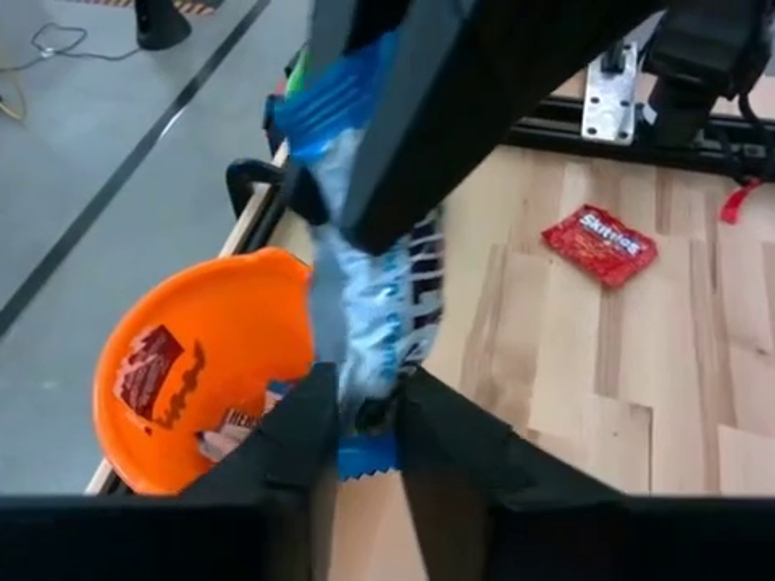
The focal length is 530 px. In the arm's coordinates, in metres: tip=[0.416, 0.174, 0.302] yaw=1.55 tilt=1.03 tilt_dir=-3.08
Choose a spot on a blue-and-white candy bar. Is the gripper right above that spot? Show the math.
Blue-and-white candy bar: at (381, 307)
Spot straight below the gripper: (366, 387)
Offset right in the image ≈ 0.004 m
Offset up in the image ≈ 0.004 m
Image right, in the arm's axes = (cos(yaw), sin(yaw)) = (cos(1.55), sin(1.55)) = (0.021, 1.000)
Image up, in the arm's axes = (-sin(yaw), cos(yaw)) = (-1.000, 0.021)
Move = offset right × image right + offset up × image up = 0.004 × (0.021, 1.000) + 0.004 × (-1.000, 0.021) = (-0.004, 0.004) m
Target = tip + move = (0.416, 0.174) + (-0.004, 0.004) = (0.412, 0.178) m
Length of the move = √((-0.004)² + 0.004²) = 0.006 m
Lined up (within 0.02 m)? 0.006 < 0.02, so yes
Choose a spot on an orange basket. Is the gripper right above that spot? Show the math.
Orange basket: at (201, 372)
Spot straight below the gripper: (366, 387)
Offset right in the image ≈ -0.132 m
Offset up in the image ≈ 0.151 m
Image right, in the arm's axes = (cos(yaw), sin(yaw)) = (cos(1.55), sin(1.55)) = (0.021, 1.000)
Image up, in the arm's axes = (-sin(yaw), cos(yaw)) = (-1.000, 0.021)
Move = offset right × image right + offset up × image up = -0.132 × (0.021, 1.000) + 0.151 × (-1.000, 0.021) = (-0.154, -0.129) m
Target = tip + move = (0.416, 0.174) + (-0.154, -0.129) = (0.262, 0.045) m
Length of the move = √((-0.154)² + (-0.129)²) = 0.201 m
Lined up (within 0.02 m)? 0.201 ≥ 0.02, so no
